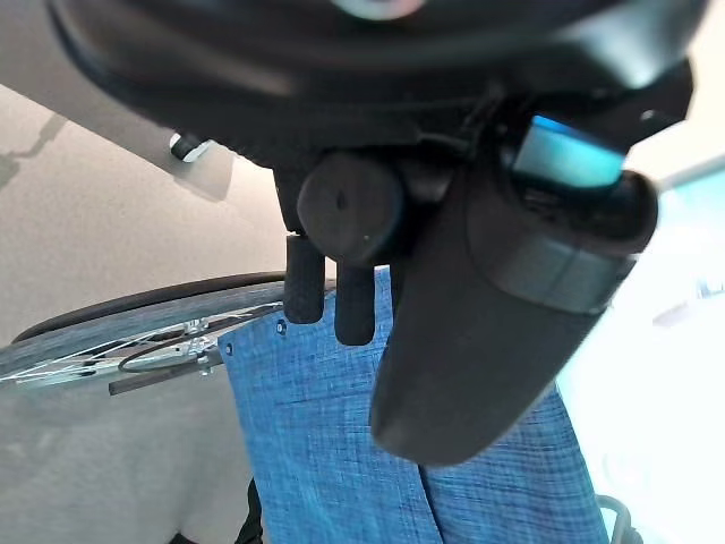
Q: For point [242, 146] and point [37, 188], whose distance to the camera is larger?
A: point [37, 188]
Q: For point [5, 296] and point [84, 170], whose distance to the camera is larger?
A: point [84, 170]
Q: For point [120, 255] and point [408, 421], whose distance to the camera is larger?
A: point [120, 255]
